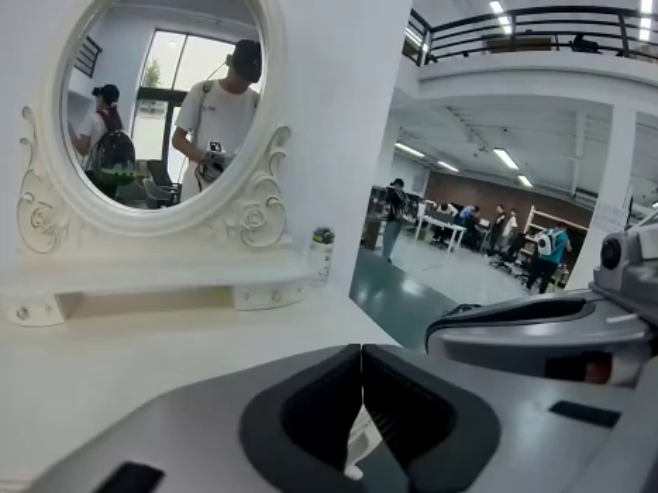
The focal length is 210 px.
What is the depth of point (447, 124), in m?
3.357
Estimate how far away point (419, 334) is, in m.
1.627
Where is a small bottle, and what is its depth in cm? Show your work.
Position in the image: (323, 237)
Opposite edges: (321, 227), (321, 285)
Apparent size = 285 − 227 = 58 px
Real size ≈ 16.6 cm
Distance from the camera = focal length × real size / apparent size = 210 × 16.6 / 58 = 60.1 cm
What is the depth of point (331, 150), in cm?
55.8
